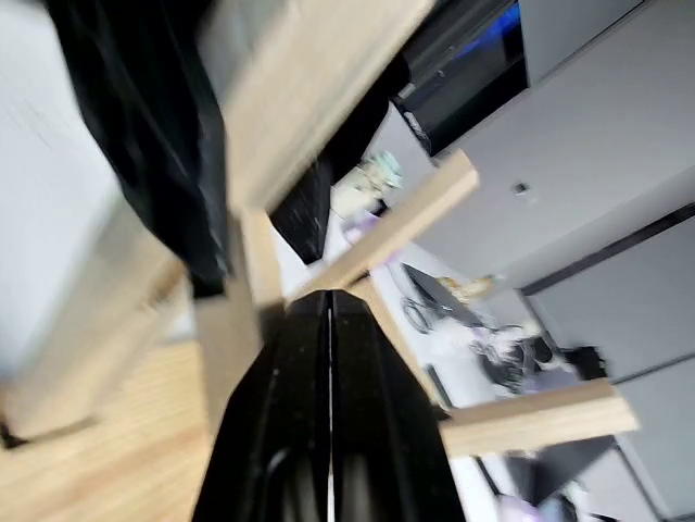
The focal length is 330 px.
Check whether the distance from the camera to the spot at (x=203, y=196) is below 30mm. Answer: no
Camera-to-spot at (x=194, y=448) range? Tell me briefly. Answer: About 199mm from the camera.
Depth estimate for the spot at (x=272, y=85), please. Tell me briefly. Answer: About 73mm from the camera.
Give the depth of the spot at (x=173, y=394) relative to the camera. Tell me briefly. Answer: Maybe 205mm.
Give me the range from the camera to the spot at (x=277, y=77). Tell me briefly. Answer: Close to 73mm.
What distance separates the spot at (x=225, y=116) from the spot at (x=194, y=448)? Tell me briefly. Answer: ~195mm
